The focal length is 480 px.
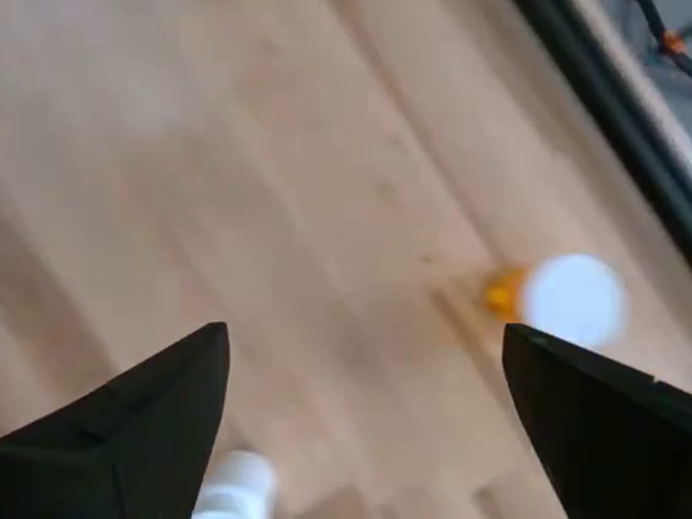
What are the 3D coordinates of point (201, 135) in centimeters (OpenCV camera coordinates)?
(-8.7, -7.4, 28.0)

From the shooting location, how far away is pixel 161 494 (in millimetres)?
71

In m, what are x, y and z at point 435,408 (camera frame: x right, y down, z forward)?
(0.051, 0.086, 0.277)

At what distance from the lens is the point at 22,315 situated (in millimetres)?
270

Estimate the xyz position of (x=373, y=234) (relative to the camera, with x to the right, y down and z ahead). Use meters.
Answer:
(0.016, -0.015, 0.281)

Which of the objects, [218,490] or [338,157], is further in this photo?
[338,157]

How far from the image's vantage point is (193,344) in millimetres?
91

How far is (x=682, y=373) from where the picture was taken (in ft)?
0.93

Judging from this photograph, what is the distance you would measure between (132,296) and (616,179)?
11.62 inches

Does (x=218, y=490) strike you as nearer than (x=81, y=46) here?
Yes

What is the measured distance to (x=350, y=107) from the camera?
0.28m

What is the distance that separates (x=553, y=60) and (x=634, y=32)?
116.1cm

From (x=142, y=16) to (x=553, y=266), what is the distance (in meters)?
0.27

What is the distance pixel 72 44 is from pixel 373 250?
22.1cm

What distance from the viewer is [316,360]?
276 mm

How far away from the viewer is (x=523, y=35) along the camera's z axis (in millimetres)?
290

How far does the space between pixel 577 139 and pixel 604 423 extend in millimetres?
253

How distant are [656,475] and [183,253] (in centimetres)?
25.3

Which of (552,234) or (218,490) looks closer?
(218,490)

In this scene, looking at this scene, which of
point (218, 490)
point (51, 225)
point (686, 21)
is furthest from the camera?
point (686, 21)

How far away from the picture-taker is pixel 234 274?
27.7 centimetres

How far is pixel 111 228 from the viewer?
0.902ft

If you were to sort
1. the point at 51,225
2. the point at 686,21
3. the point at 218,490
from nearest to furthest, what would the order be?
the point at 218,490
the point at 51,225
the point at 686,21
